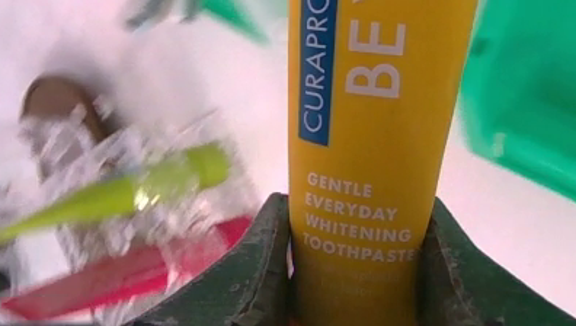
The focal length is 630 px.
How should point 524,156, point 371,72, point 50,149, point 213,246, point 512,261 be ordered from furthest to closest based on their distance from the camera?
point 50,149
point 213,246
point 512,261
point 524,156
point 371,72

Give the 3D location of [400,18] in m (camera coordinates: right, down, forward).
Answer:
(0.016, -0.021, 0.089)

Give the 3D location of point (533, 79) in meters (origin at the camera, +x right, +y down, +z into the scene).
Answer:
(0.106, -0.036, 0.259)

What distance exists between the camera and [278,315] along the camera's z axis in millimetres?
95

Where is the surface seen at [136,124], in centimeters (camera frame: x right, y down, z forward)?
(-10.8, -2.9, 47.2)

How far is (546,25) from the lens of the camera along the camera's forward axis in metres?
0.240

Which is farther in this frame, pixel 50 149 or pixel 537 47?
pixel 50 149

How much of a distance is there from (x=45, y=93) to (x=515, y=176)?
35.3 cm

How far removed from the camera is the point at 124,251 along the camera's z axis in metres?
0.368

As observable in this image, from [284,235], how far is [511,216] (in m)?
0.214

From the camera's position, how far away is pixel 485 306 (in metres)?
0.081

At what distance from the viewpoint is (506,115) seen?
24.8 cm

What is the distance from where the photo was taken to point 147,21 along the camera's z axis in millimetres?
339

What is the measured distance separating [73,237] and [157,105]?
0.344ft

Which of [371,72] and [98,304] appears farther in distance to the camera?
[98,304]

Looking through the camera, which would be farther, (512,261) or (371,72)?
(512,261)

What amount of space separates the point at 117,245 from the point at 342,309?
27.9 centimetres

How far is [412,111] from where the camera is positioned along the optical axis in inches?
3.82

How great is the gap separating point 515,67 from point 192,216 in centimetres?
20.5

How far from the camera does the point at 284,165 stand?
0.388m

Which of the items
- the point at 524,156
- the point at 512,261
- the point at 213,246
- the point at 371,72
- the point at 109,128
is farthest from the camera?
the point at 109,128

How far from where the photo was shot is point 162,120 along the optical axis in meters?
0.451

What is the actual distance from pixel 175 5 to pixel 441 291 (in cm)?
27.0
